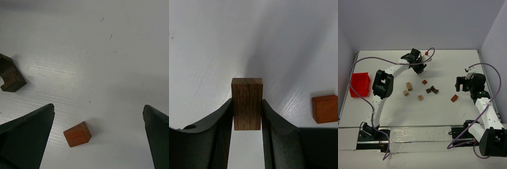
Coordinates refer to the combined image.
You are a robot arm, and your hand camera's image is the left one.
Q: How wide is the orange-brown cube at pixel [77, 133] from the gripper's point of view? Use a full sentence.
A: Edge to edge, the orange-brown cube at pixel [77, 133] spans 42 mm.
